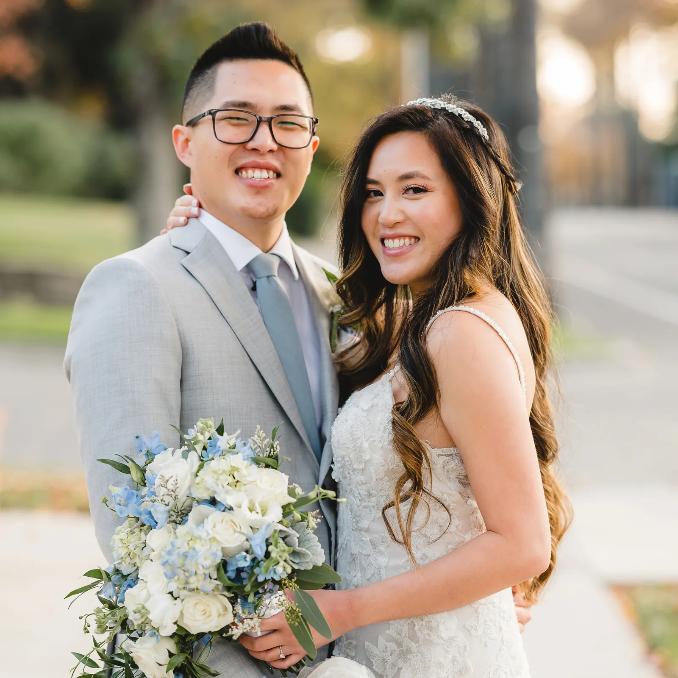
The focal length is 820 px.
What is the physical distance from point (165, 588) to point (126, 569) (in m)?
0.16

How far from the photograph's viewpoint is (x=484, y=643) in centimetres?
249

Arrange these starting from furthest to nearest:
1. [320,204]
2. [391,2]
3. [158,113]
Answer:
[320,204], [158,113], [391,2]

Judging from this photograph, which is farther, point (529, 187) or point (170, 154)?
point (170, 154)

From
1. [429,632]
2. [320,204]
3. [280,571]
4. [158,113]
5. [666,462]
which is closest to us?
[280,571]

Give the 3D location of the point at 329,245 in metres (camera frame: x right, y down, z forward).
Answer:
(-0.32, -3.14, 27.42)

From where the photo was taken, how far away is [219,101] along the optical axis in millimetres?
2805

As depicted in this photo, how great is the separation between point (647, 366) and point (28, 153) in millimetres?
15974

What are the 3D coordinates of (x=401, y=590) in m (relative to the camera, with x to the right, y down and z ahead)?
(0.18, 0.71, 2.29)

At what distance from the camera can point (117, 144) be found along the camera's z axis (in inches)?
894

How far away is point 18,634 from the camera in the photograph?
15.3 ft

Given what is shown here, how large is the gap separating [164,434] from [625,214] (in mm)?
48703

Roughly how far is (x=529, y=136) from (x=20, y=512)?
809 centimetres

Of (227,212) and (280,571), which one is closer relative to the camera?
(280,571)

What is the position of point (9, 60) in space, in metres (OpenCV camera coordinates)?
(-6.33, -5.36, 15.70)

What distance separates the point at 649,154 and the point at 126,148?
129 feet

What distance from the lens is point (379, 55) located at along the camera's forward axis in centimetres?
2370

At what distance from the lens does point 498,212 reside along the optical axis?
2654 mm

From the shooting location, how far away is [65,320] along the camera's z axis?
14.2 meters

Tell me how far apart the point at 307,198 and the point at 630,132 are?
3708 cm

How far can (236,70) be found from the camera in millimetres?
2816

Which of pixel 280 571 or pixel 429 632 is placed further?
pixel 429 632

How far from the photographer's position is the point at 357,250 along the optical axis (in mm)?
3086
